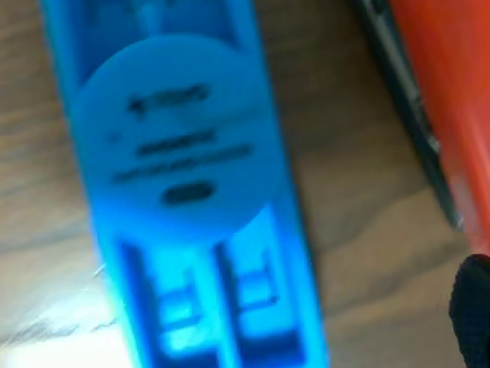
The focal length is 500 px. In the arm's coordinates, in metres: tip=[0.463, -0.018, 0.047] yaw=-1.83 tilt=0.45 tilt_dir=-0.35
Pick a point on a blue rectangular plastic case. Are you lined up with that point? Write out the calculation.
Blue rectangular plastic case: at (174, 148)
Spot straight below the gripper: (209, 254)
Offset right in the image ≈ -0.008 m
Offset up in the image ≈ 0.027 m
Image right, in the arm's axes = (cos(yaw), sin(yaw)) = (cos(-1.83), sin(-1.83)) = (-0.256, -0.967)
Image up, in the arm's axes = (-sin(yaw), cos(yaw)) = (0.967, -0.256)
Move = offset right × image right + offset up × image up = -0.008 × (-0.256, -0.967) + 0.027 × (0.967, -0.256) = (0.028, 0.001) m
New position = tip + move = (0.463, -0.018) + (0.028, 0.001) = (0.491, -0.017) m
Distance to move = √(0.028² + 0.001²) = 0.028 m
Lined up (within 0.02 m)? 0.028 ≥ 0.02, so no
